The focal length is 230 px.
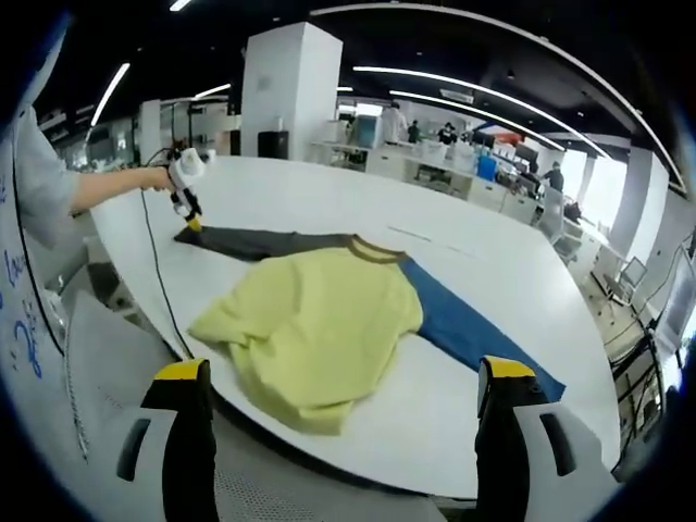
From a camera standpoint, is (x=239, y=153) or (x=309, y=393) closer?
(x=309, y=393)

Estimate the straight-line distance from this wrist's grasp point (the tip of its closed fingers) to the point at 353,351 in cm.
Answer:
17.5

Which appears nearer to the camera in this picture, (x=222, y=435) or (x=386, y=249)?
(x=222, y=435)

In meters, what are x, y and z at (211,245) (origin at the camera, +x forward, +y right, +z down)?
(0.477, -0.311, -0.040)

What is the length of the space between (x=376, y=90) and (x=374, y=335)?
6.724m

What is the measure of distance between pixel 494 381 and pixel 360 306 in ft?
0.986

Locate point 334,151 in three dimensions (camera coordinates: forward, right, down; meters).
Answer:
(3.462, -0.160, -1.806)

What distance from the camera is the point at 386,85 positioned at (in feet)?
15.549

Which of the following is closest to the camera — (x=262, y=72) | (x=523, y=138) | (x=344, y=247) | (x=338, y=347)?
(x=338, y=347)

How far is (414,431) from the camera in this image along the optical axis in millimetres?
207

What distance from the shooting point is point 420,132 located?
5.248m

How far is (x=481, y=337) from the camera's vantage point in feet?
1.076

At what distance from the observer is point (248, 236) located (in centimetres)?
52.2

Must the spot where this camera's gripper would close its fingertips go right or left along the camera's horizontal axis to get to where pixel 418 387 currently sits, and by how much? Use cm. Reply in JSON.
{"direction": "right", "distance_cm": 8.5}

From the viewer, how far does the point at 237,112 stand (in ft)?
8.909

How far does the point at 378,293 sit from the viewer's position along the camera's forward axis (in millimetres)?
402

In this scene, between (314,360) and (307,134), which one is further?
(307,134)

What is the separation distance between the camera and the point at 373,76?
14.417ft

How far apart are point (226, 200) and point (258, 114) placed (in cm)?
277.1

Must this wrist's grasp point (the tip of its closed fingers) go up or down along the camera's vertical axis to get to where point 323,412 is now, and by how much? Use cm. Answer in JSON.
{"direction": "down", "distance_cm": 10.3}

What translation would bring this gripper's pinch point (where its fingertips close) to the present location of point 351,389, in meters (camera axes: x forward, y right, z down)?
(0.106, -0.003, 0.090)

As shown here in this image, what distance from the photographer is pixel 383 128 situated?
2.290 meters

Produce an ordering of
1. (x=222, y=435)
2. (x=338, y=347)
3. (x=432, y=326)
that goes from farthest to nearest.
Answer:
(x=432, y=326) → (x=338, y=347) → (x=222, y=435)

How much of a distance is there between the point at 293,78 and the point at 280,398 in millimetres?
3200

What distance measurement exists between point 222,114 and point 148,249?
620.0 centimetres

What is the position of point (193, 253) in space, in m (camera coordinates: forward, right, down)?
(0.445, -0.345, -0.019)

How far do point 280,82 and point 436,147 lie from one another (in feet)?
7.058
